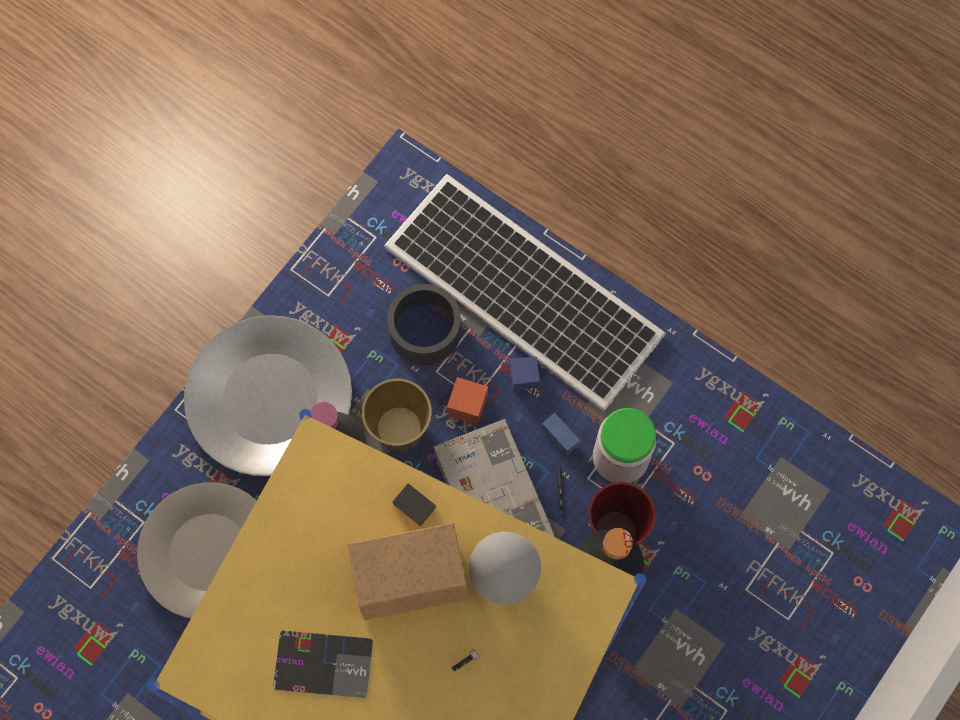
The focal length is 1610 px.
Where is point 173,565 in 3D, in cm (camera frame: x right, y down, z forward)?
(-37.5, 25.1, 197.4)

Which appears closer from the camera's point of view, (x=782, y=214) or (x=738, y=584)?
(x=738, y=584)

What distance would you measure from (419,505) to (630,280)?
4.660ft

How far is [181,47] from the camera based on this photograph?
9.875 ft

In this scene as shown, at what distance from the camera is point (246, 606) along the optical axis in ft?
4.904

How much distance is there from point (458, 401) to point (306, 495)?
1.639 feet

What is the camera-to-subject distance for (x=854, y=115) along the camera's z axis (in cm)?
296.9

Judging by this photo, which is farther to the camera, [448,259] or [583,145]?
[583,145]

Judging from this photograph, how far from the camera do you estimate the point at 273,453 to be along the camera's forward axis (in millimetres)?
2013

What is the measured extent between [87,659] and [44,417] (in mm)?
927

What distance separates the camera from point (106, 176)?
9.607ft

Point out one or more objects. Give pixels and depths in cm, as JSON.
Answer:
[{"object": "box", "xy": [407, 571], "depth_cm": 142.6}]

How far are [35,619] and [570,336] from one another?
745 millimetres

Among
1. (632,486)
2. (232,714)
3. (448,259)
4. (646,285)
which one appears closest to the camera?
(232,714)

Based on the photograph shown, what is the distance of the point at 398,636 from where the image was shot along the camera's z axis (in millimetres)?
1487

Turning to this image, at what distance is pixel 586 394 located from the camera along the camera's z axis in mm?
2033

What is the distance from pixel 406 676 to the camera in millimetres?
1475

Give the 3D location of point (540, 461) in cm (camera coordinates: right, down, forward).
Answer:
(7.6, 12.7, 202.0)
